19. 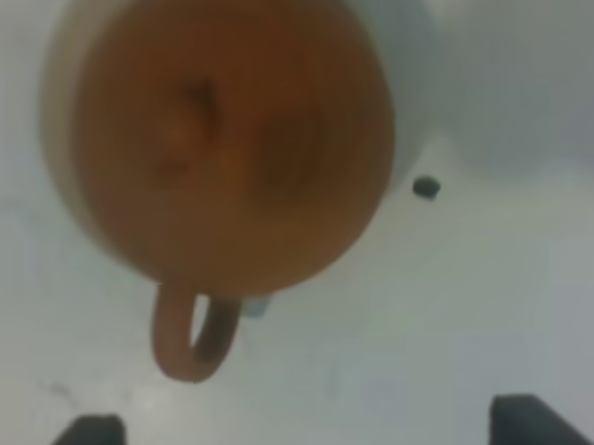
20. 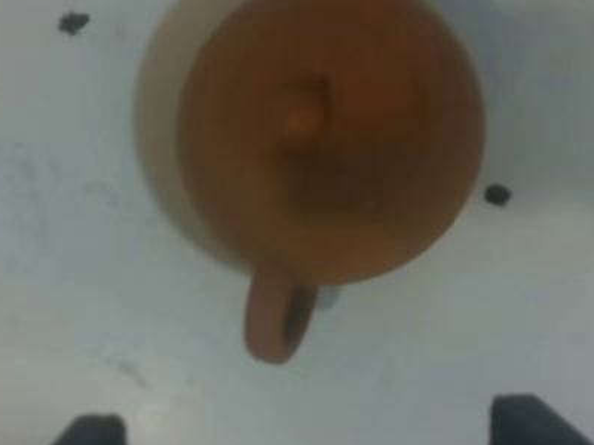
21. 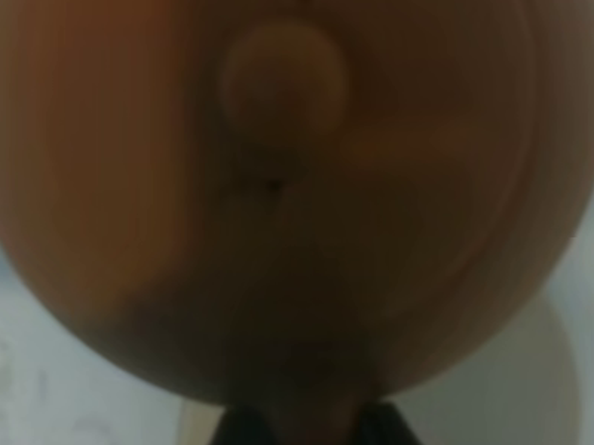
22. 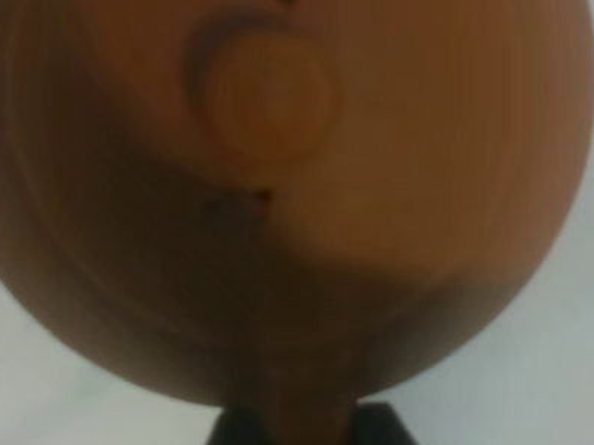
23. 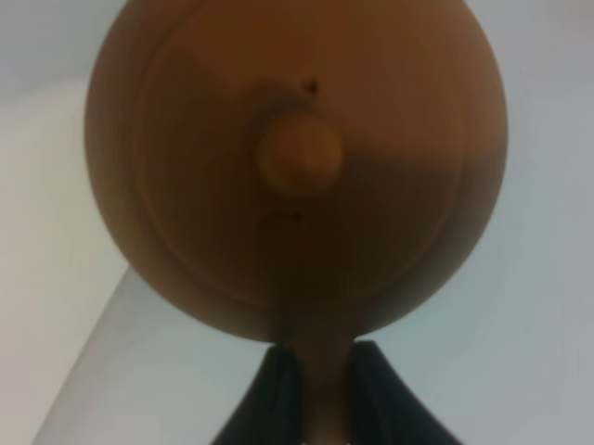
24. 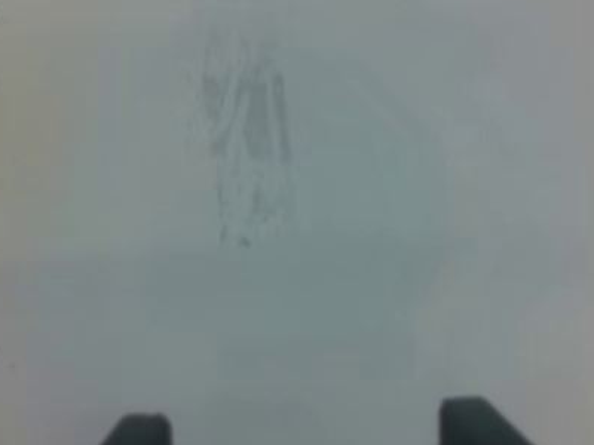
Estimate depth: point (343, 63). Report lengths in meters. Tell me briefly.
Its depth is about 0.518 meters.

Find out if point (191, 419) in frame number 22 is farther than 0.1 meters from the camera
Yes.

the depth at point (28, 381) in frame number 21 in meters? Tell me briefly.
It's roughly 0.210 meters from the lens.

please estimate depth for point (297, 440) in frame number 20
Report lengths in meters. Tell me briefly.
0.308 meters, roughly.

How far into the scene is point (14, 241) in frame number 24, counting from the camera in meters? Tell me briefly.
It's 0.431 meters away.

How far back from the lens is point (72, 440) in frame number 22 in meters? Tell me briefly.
Approximately 0.271 meters.

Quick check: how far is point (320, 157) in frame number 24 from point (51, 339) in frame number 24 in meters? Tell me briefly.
My estimate is 0.166 meters.

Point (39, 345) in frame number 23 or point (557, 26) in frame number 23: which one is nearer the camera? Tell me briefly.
Should be point (557, 26) in frame number 23.

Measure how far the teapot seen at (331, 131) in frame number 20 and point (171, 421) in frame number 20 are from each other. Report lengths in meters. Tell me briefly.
Just about 0.134 meters.

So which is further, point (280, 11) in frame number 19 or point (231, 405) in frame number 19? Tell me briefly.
Point (231, 405) in frame number 19 is deeper.

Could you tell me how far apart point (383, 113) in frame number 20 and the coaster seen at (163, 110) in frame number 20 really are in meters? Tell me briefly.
Somewhere around 0.100 meters.

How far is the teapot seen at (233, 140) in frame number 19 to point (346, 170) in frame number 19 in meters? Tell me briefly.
Approximately 0.030 meters.

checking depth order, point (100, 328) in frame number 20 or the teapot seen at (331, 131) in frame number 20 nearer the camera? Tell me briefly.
The closer one is the teapot seen at (331, 131) in frame number 20.

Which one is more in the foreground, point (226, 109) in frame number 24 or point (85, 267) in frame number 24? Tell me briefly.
Going with point (85, 267) in frame number 24.

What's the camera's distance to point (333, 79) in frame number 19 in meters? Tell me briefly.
0.217 meters from the camera.

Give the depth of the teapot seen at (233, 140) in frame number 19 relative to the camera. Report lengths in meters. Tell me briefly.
About 0.213 meters.

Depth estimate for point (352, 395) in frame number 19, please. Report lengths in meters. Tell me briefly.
The depth is 0.292 meters.

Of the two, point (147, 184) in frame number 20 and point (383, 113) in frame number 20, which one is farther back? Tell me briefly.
The farther one is point (147, 184) in frame number 20.

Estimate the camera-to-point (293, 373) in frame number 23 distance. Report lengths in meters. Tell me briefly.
Its depth is about 0.102 meters.

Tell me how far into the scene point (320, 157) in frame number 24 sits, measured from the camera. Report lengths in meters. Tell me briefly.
Its depth is about 0.474 meters.

